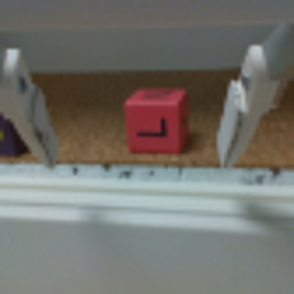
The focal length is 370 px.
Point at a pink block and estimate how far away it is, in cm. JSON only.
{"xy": [155, 124], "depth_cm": 23.6}
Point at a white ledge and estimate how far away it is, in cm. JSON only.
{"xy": [141, 197], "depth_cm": 21.6}
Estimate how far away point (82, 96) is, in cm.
39.6
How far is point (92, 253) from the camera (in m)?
0.196
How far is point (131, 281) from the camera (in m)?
0.191
